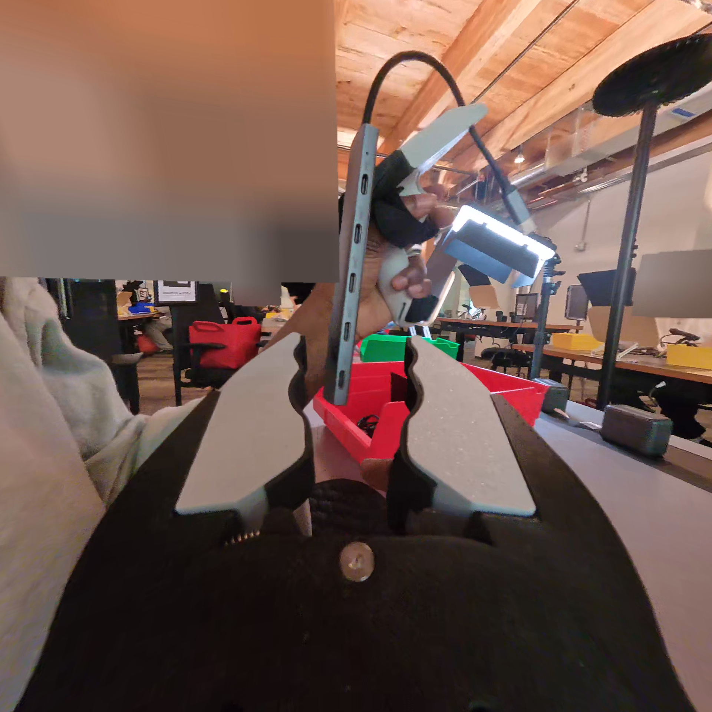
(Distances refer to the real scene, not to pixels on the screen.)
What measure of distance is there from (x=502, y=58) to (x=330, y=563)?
441.1cm

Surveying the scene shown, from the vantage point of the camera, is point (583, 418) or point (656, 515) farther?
point (583, 418)

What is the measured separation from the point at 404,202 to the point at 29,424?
0.796 ft

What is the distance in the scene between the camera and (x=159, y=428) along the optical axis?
0.260 meters

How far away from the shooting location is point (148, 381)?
301.6 centimetres

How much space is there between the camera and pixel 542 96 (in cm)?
332.8

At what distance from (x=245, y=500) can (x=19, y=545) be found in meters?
0.133

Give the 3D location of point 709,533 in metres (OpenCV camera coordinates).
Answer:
(0.349, 0.175, 0.296)

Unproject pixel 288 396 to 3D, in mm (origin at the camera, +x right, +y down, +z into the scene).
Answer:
(-20, 12, 90)

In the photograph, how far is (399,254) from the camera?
21.5 cm

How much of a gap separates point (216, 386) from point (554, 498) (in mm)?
1960

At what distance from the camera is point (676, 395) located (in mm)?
1404

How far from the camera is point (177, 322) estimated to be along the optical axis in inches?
61.30

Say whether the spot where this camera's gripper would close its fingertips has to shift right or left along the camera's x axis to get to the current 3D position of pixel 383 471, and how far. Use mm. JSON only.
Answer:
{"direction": "right", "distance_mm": 19}

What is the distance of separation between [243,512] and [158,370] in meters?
4.076

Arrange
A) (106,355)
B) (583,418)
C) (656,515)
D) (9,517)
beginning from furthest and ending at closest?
(106,355) → (583,418) → (656,515) → (9,517)

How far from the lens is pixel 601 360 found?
161.8 centimetres

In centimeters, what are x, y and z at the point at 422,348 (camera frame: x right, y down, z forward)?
(2.5, -0.3, 11.5)

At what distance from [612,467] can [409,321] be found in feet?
1.323

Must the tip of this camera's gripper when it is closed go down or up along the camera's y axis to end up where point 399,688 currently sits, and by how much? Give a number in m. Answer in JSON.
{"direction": "down", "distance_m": 0.050}

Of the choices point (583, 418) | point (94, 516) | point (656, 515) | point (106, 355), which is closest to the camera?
point (94, 516)

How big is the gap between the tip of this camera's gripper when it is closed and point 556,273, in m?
0.963

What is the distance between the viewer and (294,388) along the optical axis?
9.7cm

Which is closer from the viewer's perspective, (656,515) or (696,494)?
(656,515)

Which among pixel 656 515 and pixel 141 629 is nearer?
pixel 141 629

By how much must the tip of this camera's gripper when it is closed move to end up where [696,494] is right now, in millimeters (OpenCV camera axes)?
(415, 177, 219)

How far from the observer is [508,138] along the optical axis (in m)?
3.772
